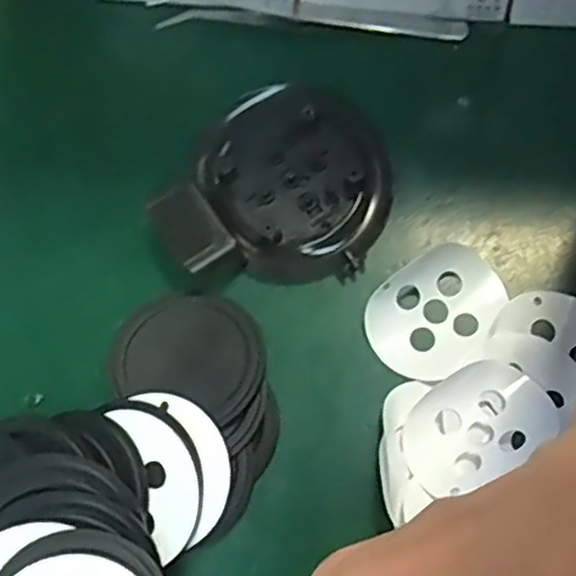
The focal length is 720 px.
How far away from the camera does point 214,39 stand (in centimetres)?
36.2

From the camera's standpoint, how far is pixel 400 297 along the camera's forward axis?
0.998 ft

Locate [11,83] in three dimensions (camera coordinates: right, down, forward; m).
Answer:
(-0.125, -0.093, 0.363)

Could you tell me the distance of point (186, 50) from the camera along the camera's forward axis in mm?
363

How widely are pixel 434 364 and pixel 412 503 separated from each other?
0.193ft

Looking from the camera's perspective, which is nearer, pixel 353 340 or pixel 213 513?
pixel 213 513

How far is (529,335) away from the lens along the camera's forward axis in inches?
11.33

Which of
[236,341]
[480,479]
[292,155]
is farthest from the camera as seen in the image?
[292,155]

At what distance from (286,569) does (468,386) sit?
10.3 cm

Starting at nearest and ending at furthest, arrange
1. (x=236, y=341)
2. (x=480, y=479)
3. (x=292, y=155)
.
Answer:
(x=480, y=479), (x=236, y=341), (x=292, y=155)

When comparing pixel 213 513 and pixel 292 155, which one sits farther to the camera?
pixel 292 155

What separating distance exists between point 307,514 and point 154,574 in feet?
0.208

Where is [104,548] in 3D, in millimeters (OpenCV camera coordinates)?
(-63, 92, 254)

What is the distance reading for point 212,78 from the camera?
1.153ft

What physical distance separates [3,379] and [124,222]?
8.5 cm

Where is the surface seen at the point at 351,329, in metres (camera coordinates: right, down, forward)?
(0.028, 0.018, 0.306)

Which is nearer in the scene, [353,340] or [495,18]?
[353,340]

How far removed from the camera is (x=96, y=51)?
36.9 cm

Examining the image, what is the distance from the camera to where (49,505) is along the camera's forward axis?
0.263m

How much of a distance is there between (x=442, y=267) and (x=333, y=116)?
84 mm

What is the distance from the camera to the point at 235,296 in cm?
31.5

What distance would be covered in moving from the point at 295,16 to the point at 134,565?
25.6 centimetres

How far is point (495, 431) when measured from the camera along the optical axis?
276 millimetres
